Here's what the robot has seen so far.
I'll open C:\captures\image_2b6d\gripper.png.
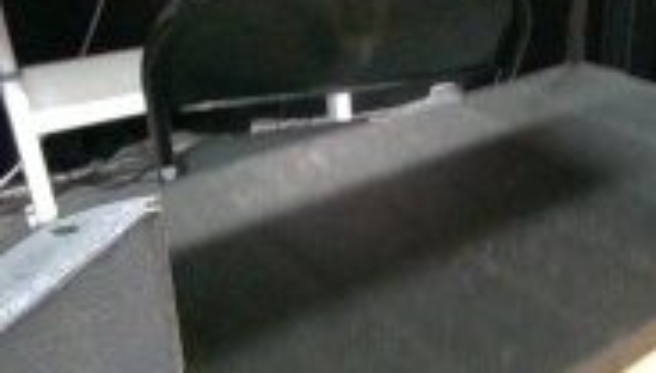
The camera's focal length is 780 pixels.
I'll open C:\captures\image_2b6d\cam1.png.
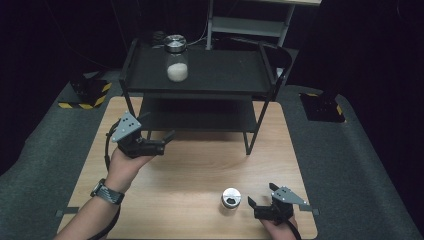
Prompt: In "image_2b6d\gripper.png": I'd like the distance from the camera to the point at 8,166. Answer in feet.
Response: approx. 6.5 ft

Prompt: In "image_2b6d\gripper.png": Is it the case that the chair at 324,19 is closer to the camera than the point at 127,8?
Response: yes

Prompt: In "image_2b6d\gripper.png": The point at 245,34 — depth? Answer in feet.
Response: approx. 2.2 ft

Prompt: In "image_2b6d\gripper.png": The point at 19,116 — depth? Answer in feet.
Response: approx. 5.0 ft

